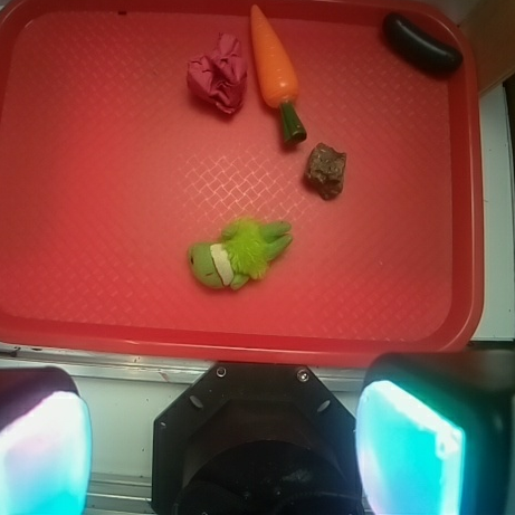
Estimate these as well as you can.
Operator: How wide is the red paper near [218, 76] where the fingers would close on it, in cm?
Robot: 4.4 centimeters
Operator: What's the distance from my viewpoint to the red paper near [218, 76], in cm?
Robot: 27.3 centimeters
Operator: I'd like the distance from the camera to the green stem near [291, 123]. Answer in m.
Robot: 0.278 meters
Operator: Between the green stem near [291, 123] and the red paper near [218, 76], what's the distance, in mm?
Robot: 65 millimeters
